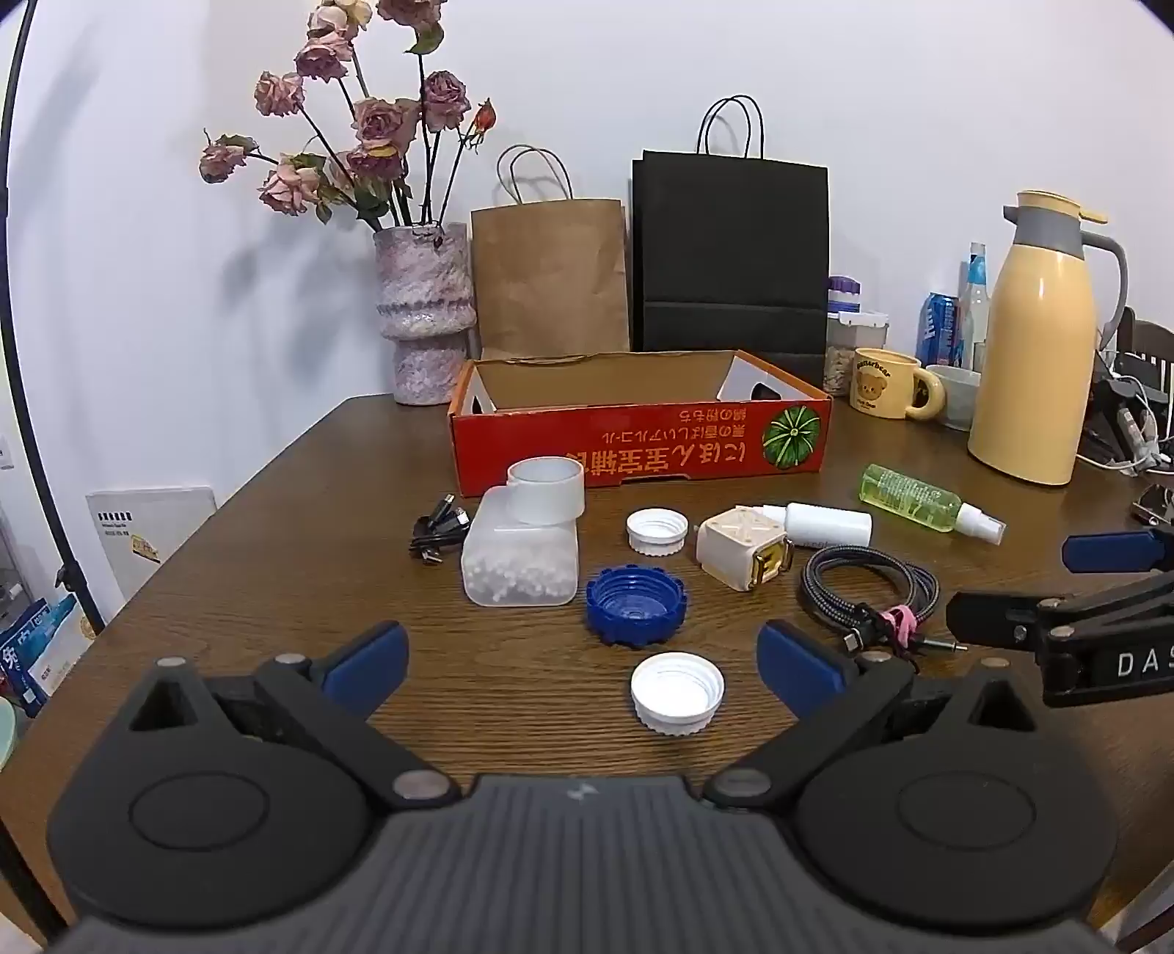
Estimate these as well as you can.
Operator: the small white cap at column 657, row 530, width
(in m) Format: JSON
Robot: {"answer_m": 0.040}
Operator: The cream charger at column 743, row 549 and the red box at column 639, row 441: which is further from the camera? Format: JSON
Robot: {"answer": "red box"}
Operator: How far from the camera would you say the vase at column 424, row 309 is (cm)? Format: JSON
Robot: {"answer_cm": 64.2}
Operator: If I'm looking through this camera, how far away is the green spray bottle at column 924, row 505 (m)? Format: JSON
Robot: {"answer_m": 0.369}
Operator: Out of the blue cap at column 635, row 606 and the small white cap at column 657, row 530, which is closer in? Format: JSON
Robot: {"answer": "blue cap"}
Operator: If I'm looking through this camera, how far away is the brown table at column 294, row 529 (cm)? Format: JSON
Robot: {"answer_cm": 40.1}
